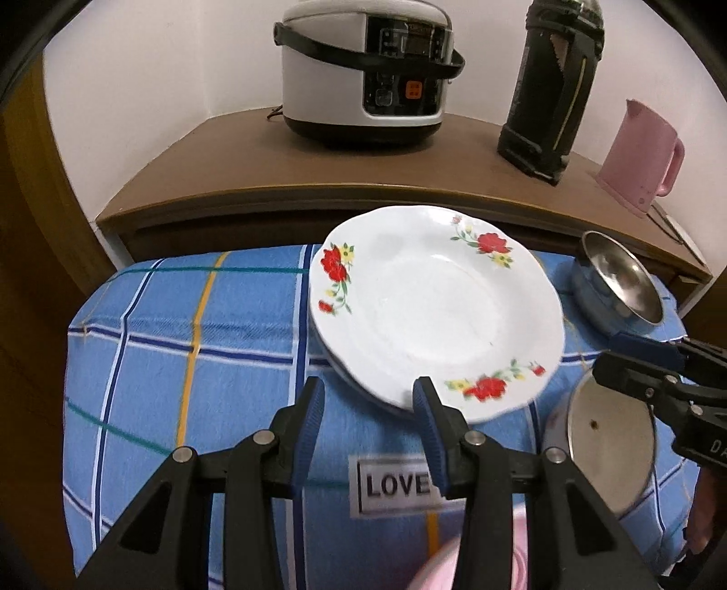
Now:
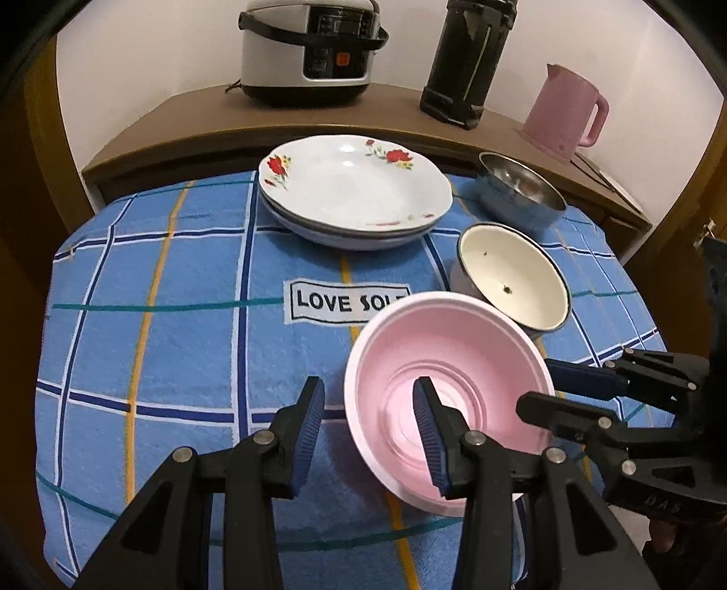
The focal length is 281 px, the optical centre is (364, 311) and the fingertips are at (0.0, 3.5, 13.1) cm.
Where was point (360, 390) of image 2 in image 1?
out of view
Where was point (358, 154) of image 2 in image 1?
[442, 237]
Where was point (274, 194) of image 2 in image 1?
[330, 329]
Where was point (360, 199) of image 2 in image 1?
[447, 322]
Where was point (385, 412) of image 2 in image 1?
out of view
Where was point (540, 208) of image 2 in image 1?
[641, 321]
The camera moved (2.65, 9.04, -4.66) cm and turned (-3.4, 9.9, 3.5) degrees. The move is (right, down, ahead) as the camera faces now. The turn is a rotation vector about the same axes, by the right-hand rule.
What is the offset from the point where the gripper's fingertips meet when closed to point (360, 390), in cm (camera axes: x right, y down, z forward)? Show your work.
Match in image 1: out of view, so can't triangulate
Estimated depth ≈ 11.8 cm
Right of the camera = (x − centre x) × depth / focal length = (360 − 364) × 11.8 / 281 = -0.2 cm
Down from the camera = (y − centre y) × depth / focal length = (390 − 311) × 11.8 / 281 = 3.3 cm
From the fingertips = (right, down, depth) − fingertips = (-0.2, 3.3, 11.8) − (0.0, 3.5, 13.1) = (-0.2, -0.2, -1.3) cm
Between the fingers? yes
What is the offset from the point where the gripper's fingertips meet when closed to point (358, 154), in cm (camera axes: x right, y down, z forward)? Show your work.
Match in image 1: (442, 237)
Lens distortion: too large to triangulate
Estimated depth ≈ 25.8 cm
Right of the camera ≈ -0.6 cm
Down from the camera ≈ -16.4 cm
From the fingertips = (right, down, depth) − fingertips = (-0.6, -16.4, 25.8) − (0.0, 3.5, 13.1) = (-0.6, -19.9, 12.7) cm
Between the fingers? no
